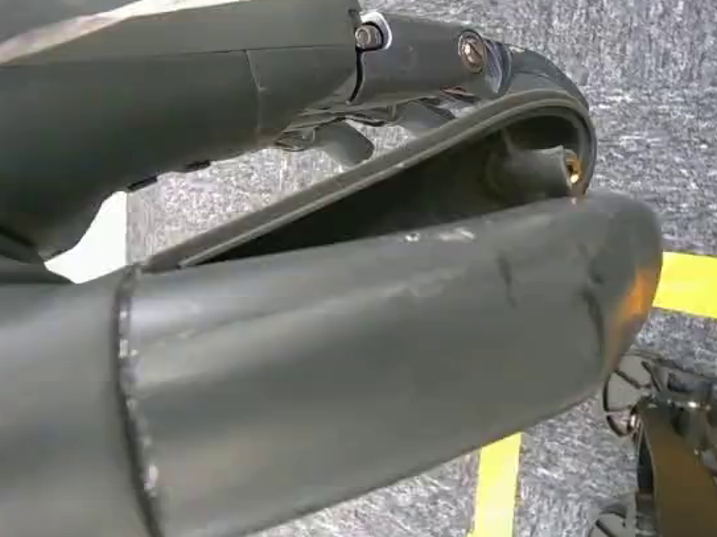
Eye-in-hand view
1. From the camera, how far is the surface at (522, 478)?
70.3 centimeters.
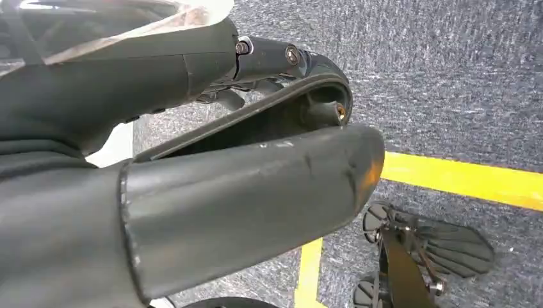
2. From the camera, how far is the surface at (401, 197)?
57.1 centimeters.
